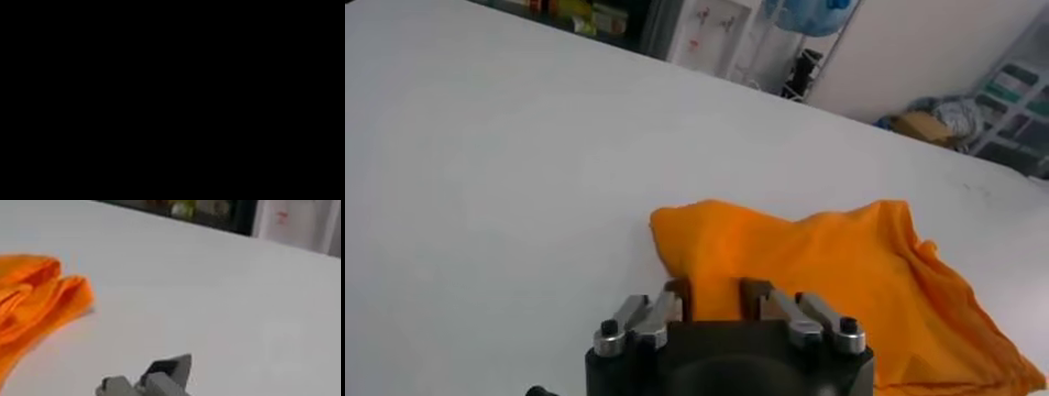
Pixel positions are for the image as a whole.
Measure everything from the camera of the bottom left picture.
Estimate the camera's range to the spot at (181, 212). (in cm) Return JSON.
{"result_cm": 180.0}
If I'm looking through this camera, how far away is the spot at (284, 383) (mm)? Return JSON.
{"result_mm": 362}
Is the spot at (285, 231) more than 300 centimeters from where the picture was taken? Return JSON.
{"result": false}
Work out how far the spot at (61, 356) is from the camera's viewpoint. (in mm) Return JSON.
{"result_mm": 375}
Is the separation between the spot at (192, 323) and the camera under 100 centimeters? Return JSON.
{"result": true}
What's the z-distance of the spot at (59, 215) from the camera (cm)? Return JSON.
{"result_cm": 67.3}
